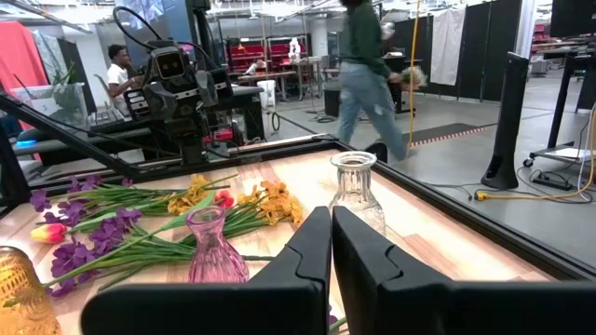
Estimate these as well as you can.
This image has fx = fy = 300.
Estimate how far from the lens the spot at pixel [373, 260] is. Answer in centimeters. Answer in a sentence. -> I'd say 6.7 cm.
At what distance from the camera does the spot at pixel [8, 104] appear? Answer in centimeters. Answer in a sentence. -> The camera is 58.3 cm from the spot at pixel [8, 104].
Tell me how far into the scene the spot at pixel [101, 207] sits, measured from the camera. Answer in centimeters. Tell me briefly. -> Maybe 54.7 cm.
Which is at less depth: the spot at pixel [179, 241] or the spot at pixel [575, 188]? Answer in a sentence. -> That would be the spot at pixel [179, 241].
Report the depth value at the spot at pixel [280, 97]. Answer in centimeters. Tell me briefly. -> Close to 549.0 cm.
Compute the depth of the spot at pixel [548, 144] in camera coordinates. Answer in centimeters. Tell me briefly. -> Depth: 302.1 cm.
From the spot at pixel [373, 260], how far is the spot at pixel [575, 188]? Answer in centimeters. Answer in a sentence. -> I'd say 327.8 cm.
